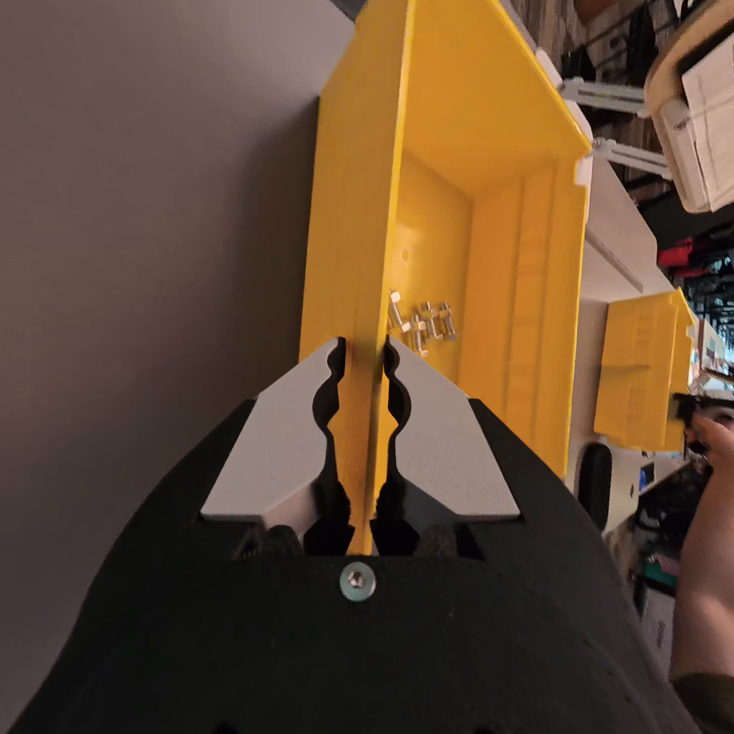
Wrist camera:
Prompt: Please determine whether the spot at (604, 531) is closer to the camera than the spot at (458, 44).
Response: no

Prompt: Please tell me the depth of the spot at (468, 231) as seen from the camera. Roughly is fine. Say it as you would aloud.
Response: thirty-two centimetres

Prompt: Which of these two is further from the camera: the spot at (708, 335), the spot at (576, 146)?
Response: the spot at (708, 335)

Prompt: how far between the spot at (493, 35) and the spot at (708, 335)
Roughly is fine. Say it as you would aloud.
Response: two hundred forty-two centimetres

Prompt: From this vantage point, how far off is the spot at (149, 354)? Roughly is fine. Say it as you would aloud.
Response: sixteen centimetres

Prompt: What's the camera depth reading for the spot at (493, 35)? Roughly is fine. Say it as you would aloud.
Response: seventeen centimetres

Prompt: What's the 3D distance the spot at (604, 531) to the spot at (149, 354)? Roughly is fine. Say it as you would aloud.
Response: ninety centimetres

